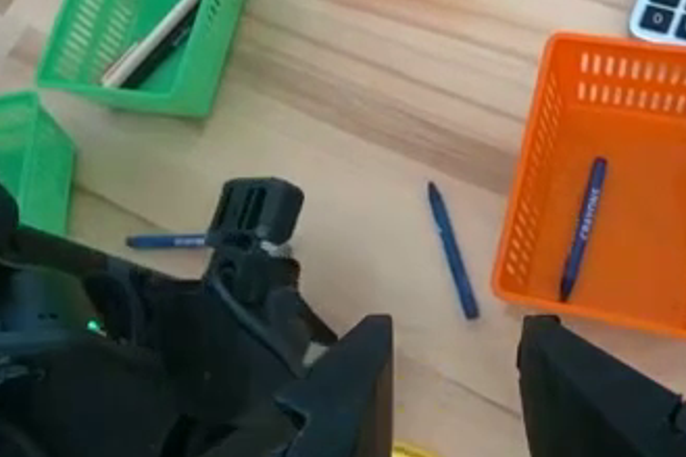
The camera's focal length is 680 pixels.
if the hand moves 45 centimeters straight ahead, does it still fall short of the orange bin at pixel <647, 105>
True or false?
false

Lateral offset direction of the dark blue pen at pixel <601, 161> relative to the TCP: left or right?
Hmm, right.

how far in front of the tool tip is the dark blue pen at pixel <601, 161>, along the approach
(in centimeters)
28.8 centimeters in the pointing direction.

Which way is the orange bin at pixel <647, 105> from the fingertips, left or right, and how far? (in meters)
I'd say 0.135 meters to the right.

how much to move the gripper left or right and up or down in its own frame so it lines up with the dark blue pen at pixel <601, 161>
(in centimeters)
Shift 10.7 centimeters to the right and 4.7 centimeters down.

